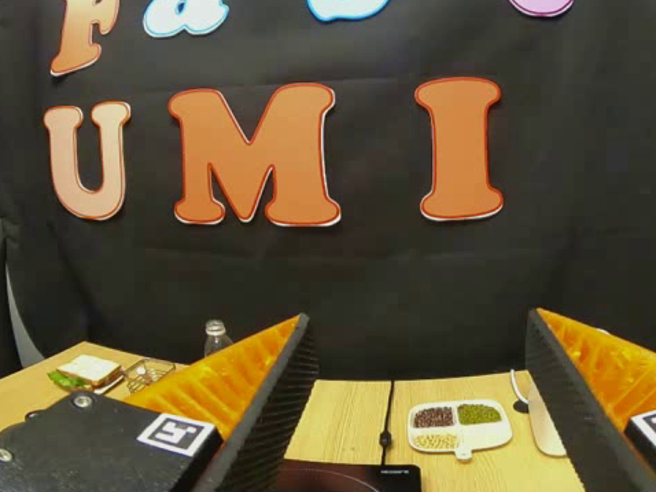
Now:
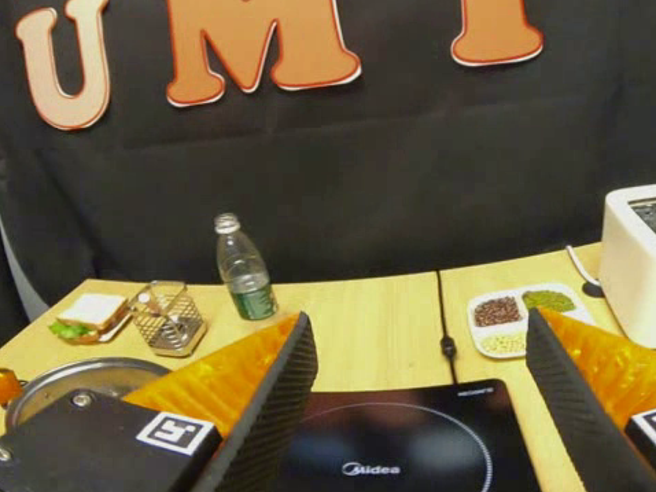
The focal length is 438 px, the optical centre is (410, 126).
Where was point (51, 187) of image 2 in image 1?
[60, 259]
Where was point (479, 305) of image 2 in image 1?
[420, 411]
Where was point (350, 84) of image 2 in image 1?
[331, 227]
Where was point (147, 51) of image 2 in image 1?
[160, 169]
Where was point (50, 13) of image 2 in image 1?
[76, 112]
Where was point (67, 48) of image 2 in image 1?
[90, 149]
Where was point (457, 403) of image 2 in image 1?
[381, 478]
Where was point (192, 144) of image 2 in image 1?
[192, 254]
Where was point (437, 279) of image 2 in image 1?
[390, 387]
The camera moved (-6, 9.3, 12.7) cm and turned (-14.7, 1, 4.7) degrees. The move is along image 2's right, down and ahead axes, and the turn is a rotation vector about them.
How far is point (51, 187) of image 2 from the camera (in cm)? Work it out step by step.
Match in image 1: (60, 259)
Lens distortion: too large to triangulate
Depth ≈ 73.4 cm
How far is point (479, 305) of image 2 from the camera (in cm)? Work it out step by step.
Match in image 1: (420, 411)
Lens distortion: too large to triangulate
Depth ≈ 58.3 cm
